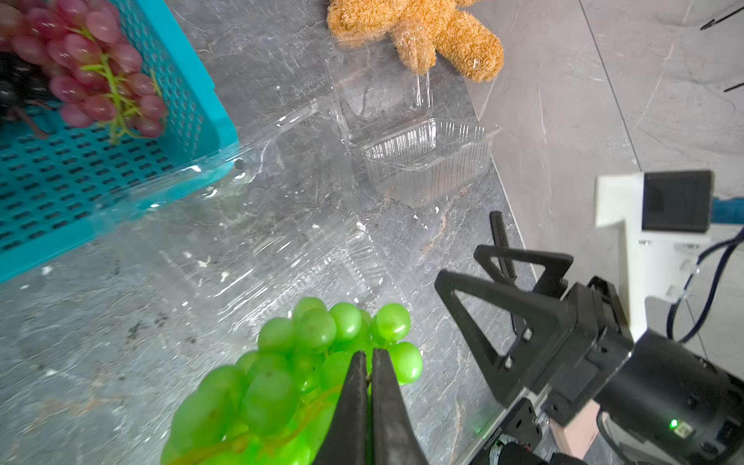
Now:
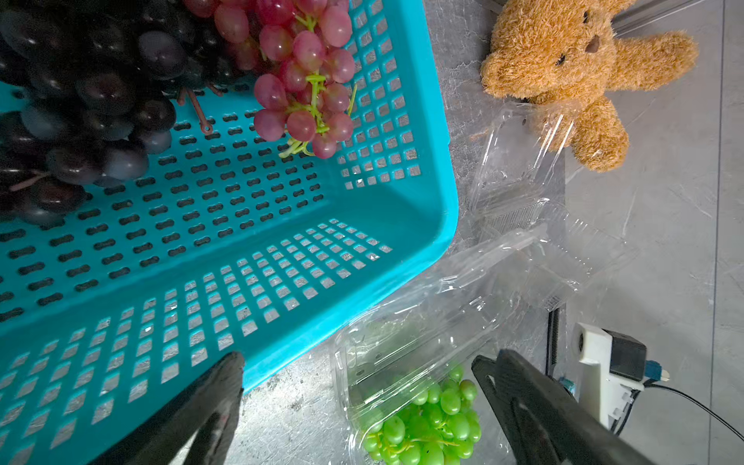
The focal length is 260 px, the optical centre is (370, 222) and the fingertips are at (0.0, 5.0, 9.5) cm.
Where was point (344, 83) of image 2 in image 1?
[140, 71]
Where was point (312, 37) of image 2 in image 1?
[74, 37]
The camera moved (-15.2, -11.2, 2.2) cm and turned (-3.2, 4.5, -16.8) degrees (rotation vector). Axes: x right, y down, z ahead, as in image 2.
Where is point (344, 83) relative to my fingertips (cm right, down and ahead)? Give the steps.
In image 1: (140, 71)
Lens distortion: small
With the camera's turn undone = (140, 71) rotated by (3.2, -4.5, 16.8) degrees = (154, -32)
Parallax in x = 154 - 344 = -190 px
Pixels from centre = 154 - 370 = -216 px
Depth = (focal length * move right - pixels from centre * move ahead) / parallax = (260 * (-15.2) - (-216) * 2.2) / (-190) = (-3952 - (-475.2)) / (-190) = -3476.8 / (-190) = 18.3 cm
Right of the camera ~ -1.8 cm
Down from the camera ~ -9.2 cm
From the fingertips = (right, down, depth) - fingertips = (-1.8, -9.2, 18.3) - (0.0, 5.0, 9.5) = (-1.8, -14.2, 8.8) cm
Is that point where the fingertips would close? no
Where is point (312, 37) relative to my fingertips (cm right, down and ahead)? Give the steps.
In image 1: (74, 37)
Lens distortion: small
With the camera's turn undone = (74, 37) rotated by (3.2, -4.5, 16.8) degrees = (86, -100)
Parallax in x = 86 - 312 = -226 px
Pixels from centre = 86 - 370 = -284 px
Depth = (focal length * move right - pixels from centre * move ahead) / parallax = (260 * (-15.2) - (-284) * 2.2) / (-226) = (-3952 - (-624.8)) / (-226) = -3327.2 / (-226) = 14.7 cm
Right of the camera ~ -3.3 cm
Down from the camera ~ -9.8 cm
From the fingertips = (right, down, depth) - fingertips = (-3.3, -9.8, 14.7) - (0.0, 5.0, 9.5) = (-3.3, -14.8, 5.2) cm
Is that point where the fingertips would close? no
